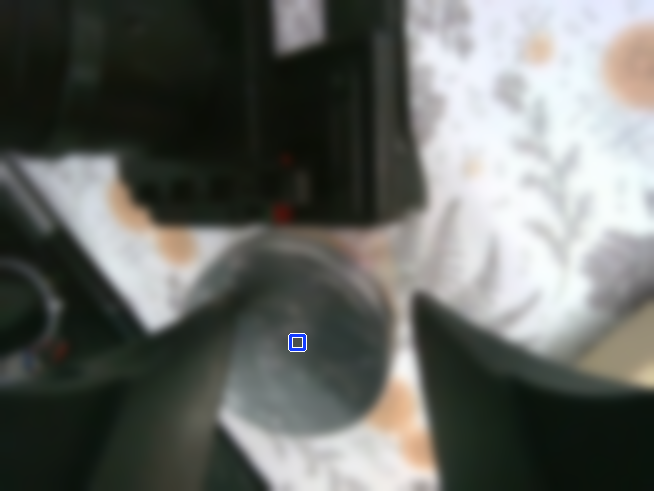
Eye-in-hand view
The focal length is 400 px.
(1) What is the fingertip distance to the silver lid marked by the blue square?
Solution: approximately 1.7 centimeters
